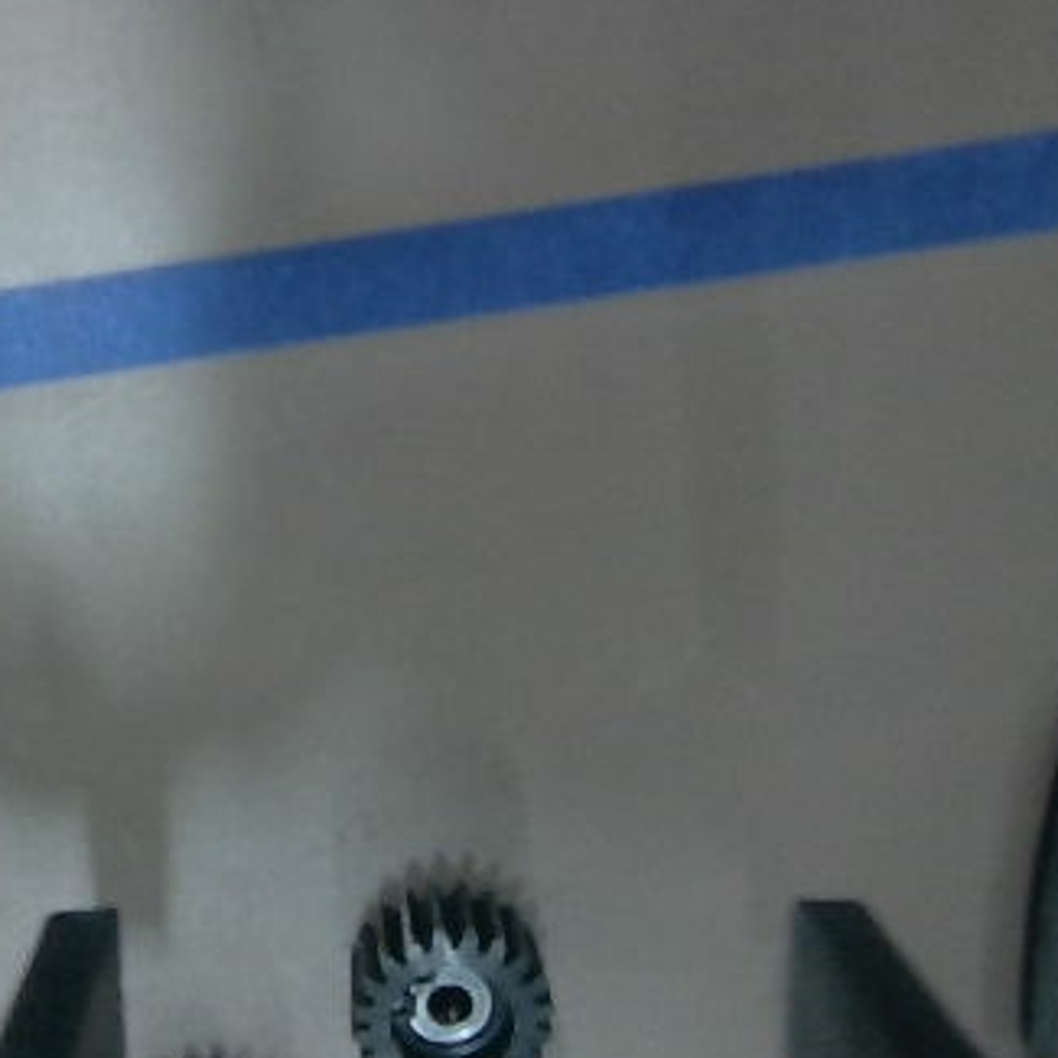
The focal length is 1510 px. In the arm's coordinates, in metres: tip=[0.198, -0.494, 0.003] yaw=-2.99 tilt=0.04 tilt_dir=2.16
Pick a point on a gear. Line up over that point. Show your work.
Gear: pixel (450, 994)
Spot straight below the gripper: (448, 958)
Error right in the image ≈ 0.000 m
Error up in the image ≈ -0.004 m
Image right, in the arm's axes = (cos(yaw), sin(yaw)) = (cos(-2.99), sin(-2.99)) = (-0.989, -0.151)
Image up, in the arm's axes = (-sin(yaw), cos(yaw)) = (0.151, -0.989)
Move = error right · image right + error up · image up = 0.000 · (-0.989, -0.151) + (-0.004) · (0.151, -0.989) = (-0.001, 0.004) m
New position = tip + move = (0.198, -0.494) + (-0.001, 0.004) = (0.197, -0.490) m
Distance to move = √((-0.001)² + 0.004²) = 0.004 m
Lined up before the move (within 0.02 m)? 0.004 < 0.02, so yes
